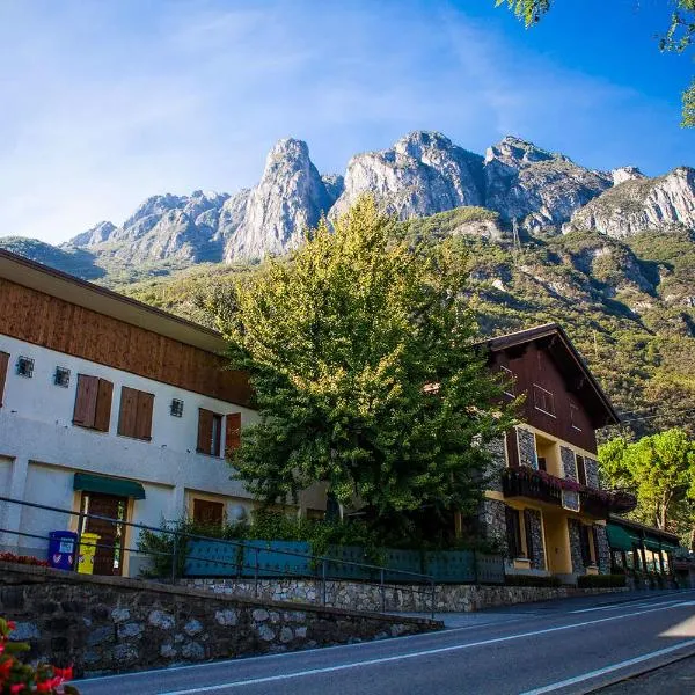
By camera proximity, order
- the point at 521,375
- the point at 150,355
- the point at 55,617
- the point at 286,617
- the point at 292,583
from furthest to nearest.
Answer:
the point at 521,375 → the point at 150,355 → the point at 292,583 → the point at 286,617 → the point at 55,617

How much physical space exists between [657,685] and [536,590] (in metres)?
18.5

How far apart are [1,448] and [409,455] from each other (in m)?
10.1

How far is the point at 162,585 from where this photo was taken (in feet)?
31.6

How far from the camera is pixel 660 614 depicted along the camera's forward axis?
14.6m

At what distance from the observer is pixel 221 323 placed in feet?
70.6

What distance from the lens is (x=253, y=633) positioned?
10.6m

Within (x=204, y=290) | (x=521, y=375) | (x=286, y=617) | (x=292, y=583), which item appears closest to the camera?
(x=286, y=617)

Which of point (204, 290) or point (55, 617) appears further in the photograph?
point (204, 290)

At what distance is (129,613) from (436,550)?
12.4 metres

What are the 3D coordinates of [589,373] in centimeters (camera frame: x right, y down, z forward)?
(1169, 126, 3366)

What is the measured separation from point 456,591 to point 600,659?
11404 mm

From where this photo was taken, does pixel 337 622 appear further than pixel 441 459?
No

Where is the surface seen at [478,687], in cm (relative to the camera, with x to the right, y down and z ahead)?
(130, 336, 686)

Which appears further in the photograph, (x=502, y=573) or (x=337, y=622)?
(x=502, y=573)

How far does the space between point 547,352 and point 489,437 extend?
13653 millimetres

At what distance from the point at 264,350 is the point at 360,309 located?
306cm

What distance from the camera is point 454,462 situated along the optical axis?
18172 mm

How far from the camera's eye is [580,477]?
32.5 meters

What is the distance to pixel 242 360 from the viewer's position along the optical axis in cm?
2070

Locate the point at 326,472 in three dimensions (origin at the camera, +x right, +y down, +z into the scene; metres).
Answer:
(-0.57, 3.29, 18.38)

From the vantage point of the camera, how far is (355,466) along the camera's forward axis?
18.5 metres

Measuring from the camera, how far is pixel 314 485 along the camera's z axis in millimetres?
25141
